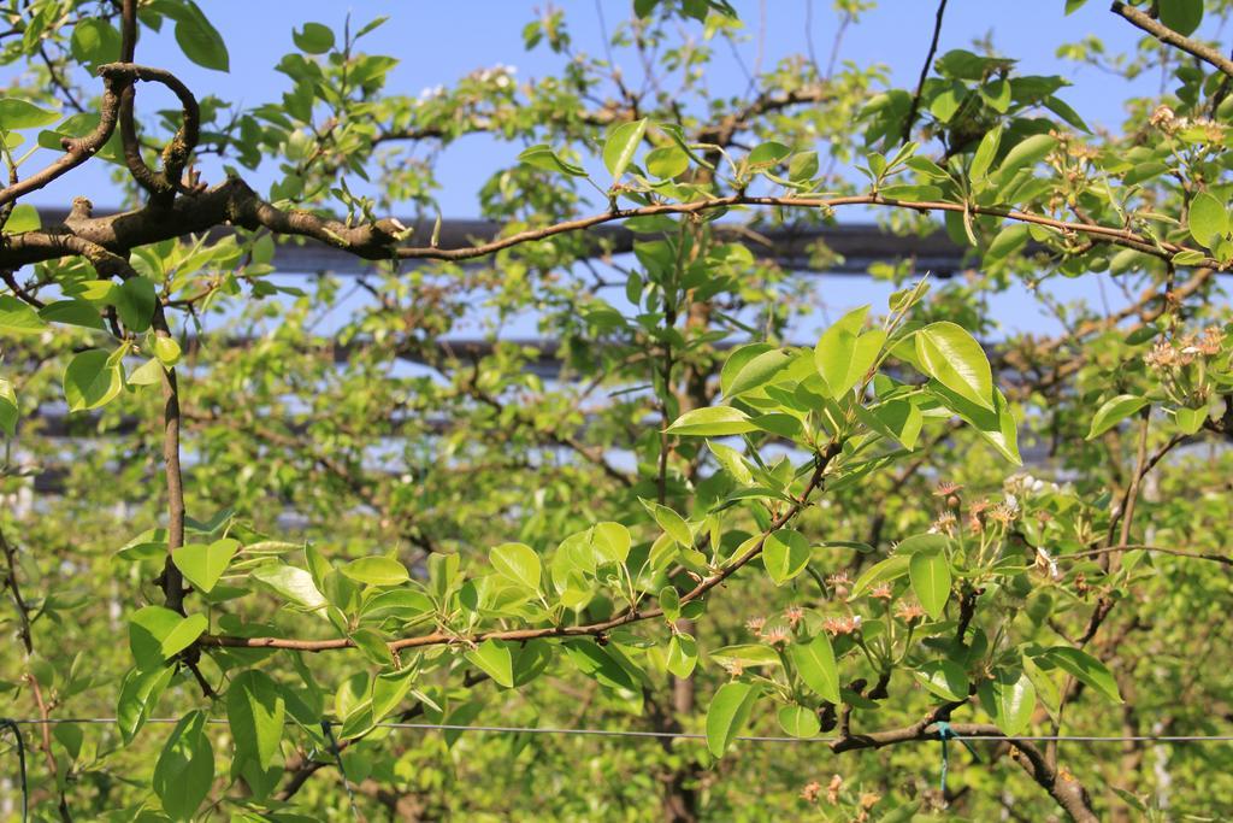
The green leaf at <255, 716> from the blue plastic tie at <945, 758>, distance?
49.8 cm.
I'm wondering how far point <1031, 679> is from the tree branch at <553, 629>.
35.7 cm.
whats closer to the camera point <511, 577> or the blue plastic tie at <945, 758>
Point <511, 577>.
